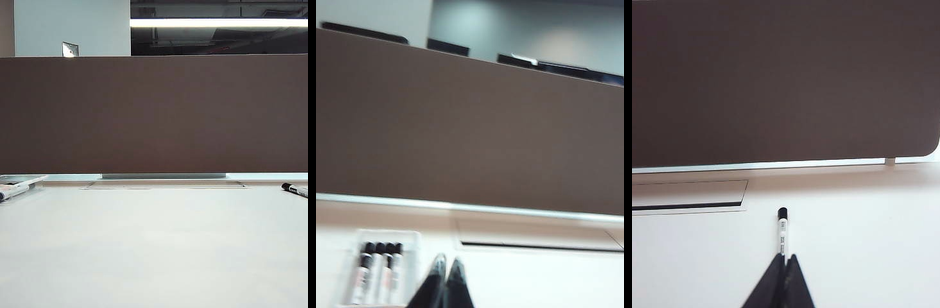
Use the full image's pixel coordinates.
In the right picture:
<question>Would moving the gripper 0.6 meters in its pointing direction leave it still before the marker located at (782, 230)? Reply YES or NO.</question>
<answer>NO</answer>
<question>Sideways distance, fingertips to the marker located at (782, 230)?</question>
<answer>Left 0.046 meters</answer>
